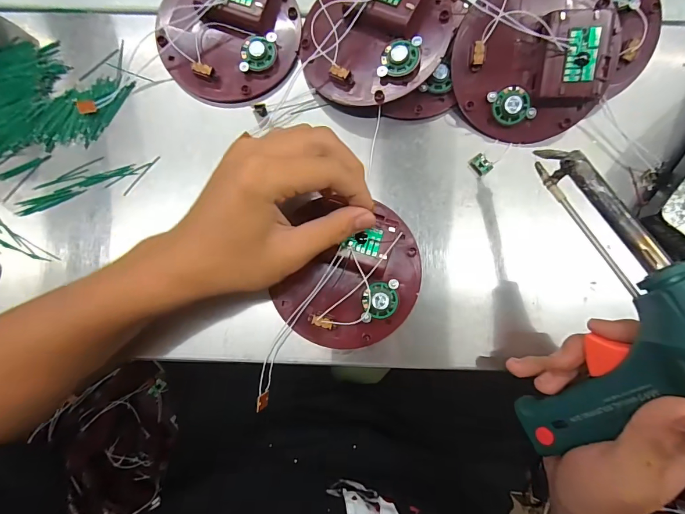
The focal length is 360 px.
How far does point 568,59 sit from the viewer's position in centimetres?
26.7

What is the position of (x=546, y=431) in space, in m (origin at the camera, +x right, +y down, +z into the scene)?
(0.140, 0.119, 0.248)

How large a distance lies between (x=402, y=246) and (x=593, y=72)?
0.623 ft

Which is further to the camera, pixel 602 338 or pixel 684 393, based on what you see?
pixel 602 338

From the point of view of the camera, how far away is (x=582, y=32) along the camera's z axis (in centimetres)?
26.1

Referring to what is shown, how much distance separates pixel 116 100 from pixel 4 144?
0.327ft

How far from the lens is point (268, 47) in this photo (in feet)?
0.984

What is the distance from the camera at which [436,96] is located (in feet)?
0.994

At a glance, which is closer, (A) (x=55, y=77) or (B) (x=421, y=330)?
(A) (x=55, y=77)

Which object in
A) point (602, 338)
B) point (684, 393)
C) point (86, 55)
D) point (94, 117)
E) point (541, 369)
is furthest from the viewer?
point (86, 55)

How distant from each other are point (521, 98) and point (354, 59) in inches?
5.40

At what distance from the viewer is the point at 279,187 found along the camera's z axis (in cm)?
20.5

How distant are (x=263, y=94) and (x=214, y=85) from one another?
0.041 metres

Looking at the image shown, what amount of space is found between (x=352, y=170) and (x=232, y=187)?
82 millimetres

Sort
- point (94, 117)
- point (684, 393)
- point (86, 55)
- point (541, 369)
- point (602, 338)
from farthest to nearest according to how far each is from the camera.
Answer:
point (86, 55), point (94, 117), point (541, 369), point (602, 338), point (684, 393)

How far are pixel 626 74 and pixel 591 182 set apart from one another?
0.147 metres

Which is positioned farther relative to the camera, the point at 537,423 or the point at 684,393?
the point at 537,423

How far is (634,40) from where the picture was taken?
10.94 inches

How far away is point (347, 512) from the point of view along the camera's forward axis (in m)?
0.267

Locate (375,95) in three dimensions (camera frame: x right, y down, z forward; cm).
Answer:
(2.6, -12.7, 28.5)

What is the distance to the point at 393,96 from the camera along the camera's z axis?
0.939ft

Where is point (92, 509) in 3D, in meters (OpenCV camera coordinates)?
(-0.477, 0.483, 0.693)

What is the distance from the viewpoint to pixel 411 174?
41.5cm
